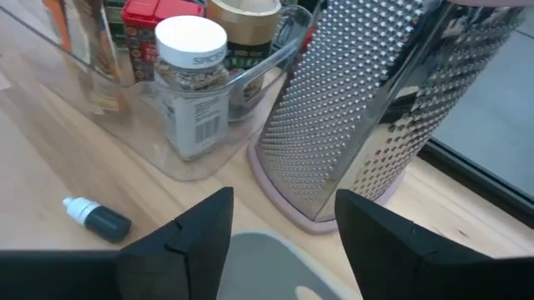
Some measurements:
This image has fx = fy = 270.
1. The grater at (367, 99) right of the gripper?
yes
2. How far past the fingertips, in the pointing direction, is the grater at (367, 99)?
I'd say 4 cm.
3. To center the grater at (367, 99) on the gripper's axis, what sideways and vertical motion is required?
It's 4 cm right and 3 cm up in the gripper's frame.
